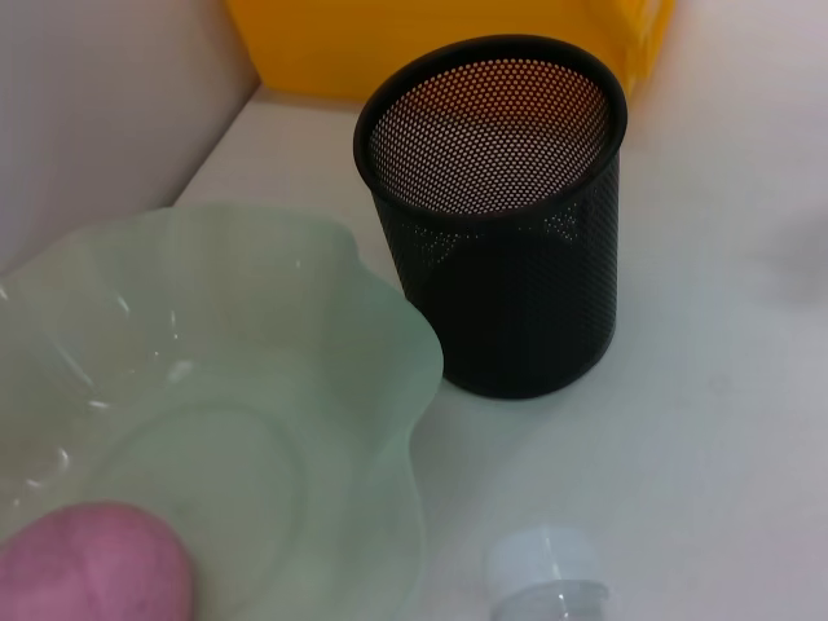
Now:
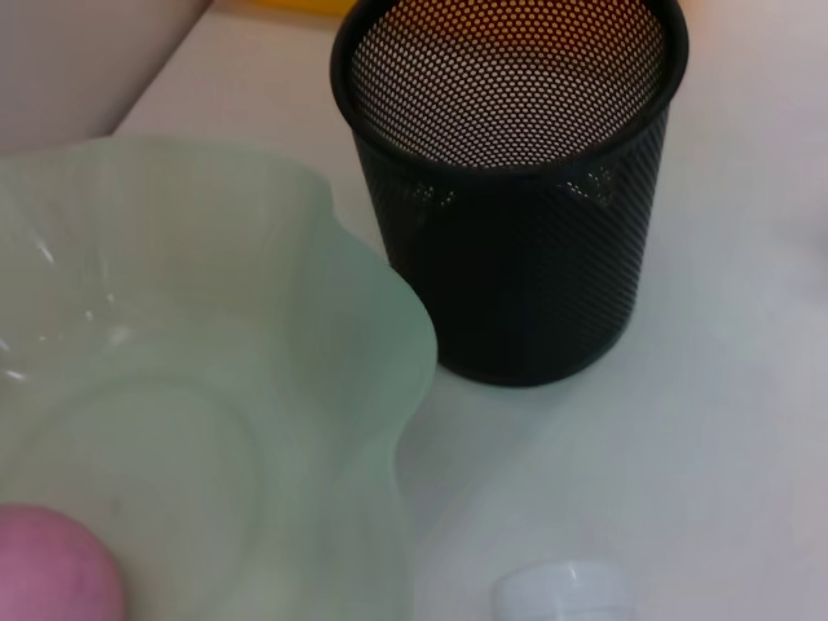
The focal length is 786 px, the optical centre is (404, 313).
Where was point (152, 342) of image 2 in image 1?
[210, 374]
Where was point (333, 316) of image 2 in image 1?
[360, 343]
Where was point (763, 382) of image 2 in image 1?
[723, 388]
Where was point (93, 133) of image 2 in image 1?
[155, 205]
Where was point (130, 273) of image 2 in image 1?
[191, 317]
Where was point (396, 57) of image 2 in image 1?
[407, 132]
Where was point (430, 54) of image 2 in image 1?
[433, 129]
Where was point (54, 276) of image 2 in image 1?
[130, 321]
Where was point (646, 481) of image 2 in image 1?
[626, 473]
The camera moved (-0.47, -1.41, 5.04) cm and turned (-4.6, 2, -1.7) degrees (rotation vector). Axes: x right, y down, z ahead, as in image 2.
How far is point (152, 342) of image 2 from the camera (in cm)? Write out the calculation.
Match in image 1: (210, 374)
Lens distortion: small
With the camera's turn undone = (210, 374) rotated by (4.6, -2, 1.7) degrees = (180, 305)
Shift in y = 305 - 342 = -37 px
Pixels from centre = 305 - 313 = -8 px
Depth = (focal length × move down - pixels from centre × move ahead) / shift = (786 × (-1.41) - (-8) × 5.04) / (-37) = (-1108.26 - (-40.32)) / (-37) = -1067.94 / (-37) = 28.9 cm
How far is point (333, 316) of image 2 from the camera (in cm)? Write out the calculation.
Match in image 1: (360, 343)
Lens distortion: small
With the camera's turn undone = (360, 343) rotated by (4.6, -2, 1.7) degrees = (332, 278)
Shift in y = 278 - 316 = -38 px
Pixels from centre = 278 - 313 = -35 px
Depth = (focal length × move down - pixels from centre × move ahead) / shift = (786 × (-1.41) - (-35) × 5.04) / (-38) = (-1108.26 - (-176.4)) / (-38) = -931.86 / (-38) = 24.5 cm
